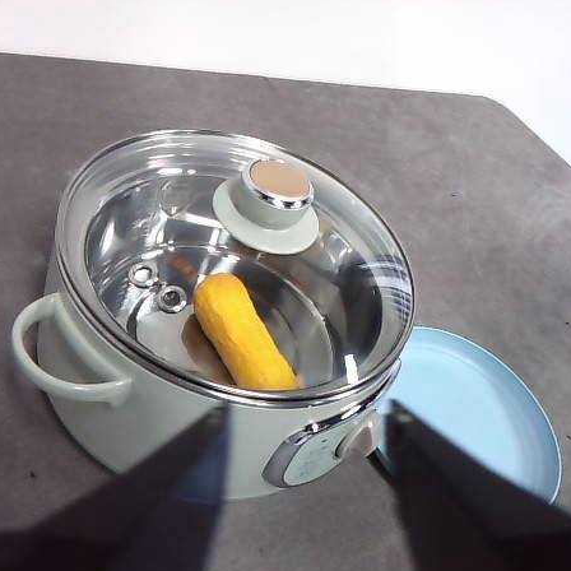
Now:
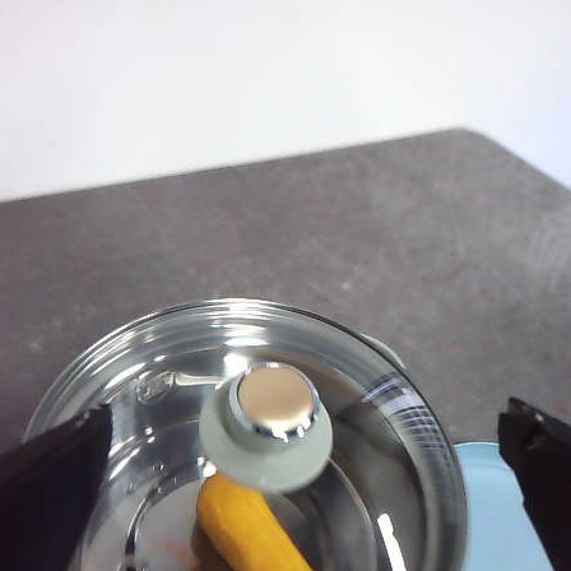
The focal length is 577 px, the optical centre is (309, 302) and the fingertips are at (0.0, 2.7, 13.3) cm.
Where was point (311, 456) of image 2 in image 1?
[297, 237]
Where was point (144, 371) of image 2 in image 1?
[171, 179]
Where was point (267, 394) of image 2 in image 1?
[274, 178]
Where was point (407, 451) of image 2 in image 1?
[376, 289]
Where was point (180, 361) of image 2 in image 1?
[199, 188]
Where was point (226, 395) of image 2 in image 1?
[240, 179]
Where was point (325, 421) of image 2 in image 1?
[313, 216]
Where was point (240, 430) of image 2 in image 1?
[248, 196]
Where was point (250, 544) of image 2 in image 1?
[233, 322]
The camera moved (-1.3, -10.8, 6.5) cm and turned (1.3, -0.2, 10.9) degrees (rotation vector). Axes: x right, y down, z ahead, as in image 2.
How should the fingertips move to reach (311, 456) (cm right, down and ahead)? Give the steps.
In image 1: (297, 237)
Lens distortion: small
With the camera's turn undone = (297, 237) rotated by (-1.3, 0.2, -10.9) degrees = (288, 253)
Disparity in y = 253 − 456 = -203 px
Pixels from centre = 253 − 302 = -49 px
Depth = (focal length × move down − pixels from centre × move ahead) / disparity = (577 × (-10.8) − (-49) × 6.5) / (-203) = (-6231.6 − (-318.5)) / (-203) = -5913.1 / (-203) = 29.1 cm
Right of the camera = (x − centre x) × depth / focal length = (311 − 309) × 29.1 / 577 = 0.1 cm
Down from the camera = (y − centre y) × depth / focal length = (456 − 302) × 29.1 / 577 = 7.8 cm
Offset = (right, down, depth) − fingertips = (0.1, 7.8, 29.1) − (0.0, 2.7, 13.3) = (0.1, 5.1, 15.8) cm
Between the fingers? no
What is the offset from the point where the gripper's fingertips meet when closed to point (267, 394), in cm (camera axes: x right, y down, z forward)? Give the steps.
In image 1: (274, 178)
Lens distortion: small
With the camera's turn undone = (274, 178) rotated by (-1.3, 0.2, -10.9) degrees = (255, 200)
Disparity in y = 200 − 394 = -194 px
Pixels from centre = 200 − 302 = -102 px
Depth = (focal length × move down − pixels from centre × move ahead) / disparity = (577 × (-10.8) − (-102) × 6.5) / (-194) = (-6231.6 − (-663)) / (-194) = -5568.6 / (-194) = 28.7 cm
Right of the camera = (x − centre x) × depth / focal length = (267 − 309) × 28.7 / 577 = -2.1 cm
Down from the camera = (y − centre y) × depth / focal length = (394 − 302) × 28.7 / 577 = 4.6 cm
Offset = (right, down, depth) − fingertips = (-2.1, 4.6, 28.7) − (0.0, 2.7, 13.3) = (-2.1, 1.9, 15.4) cm
Between the fingers? no
